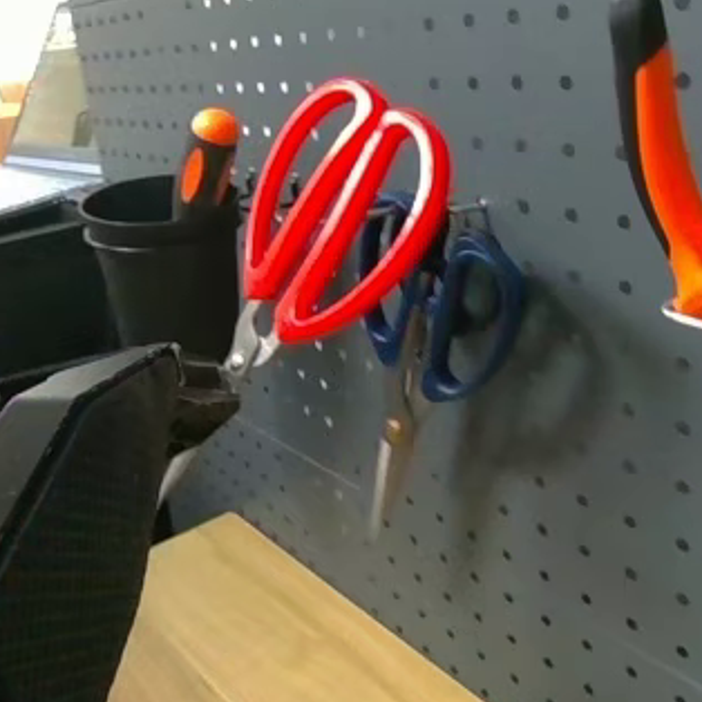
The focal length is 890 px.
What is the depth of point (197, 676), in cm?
51.7
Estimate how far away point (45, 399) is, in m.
0.082
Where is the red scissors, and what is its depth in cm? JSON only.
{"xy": [291, 260], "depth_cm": 27.6}
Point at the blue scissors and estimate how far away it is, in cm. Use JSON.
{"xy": [437, 311], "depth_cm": 35.0}
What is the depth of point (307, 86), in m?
0.432
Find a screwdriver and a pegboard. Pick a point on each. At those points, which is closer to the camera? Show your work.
Screwdriver: at (202, 184), depth ~ 41.3 cm
Pegboard: at (640, 591), depth ~ 34.6 cm
Compare the depths: 34.6 < 41.3
Answer: pegboard
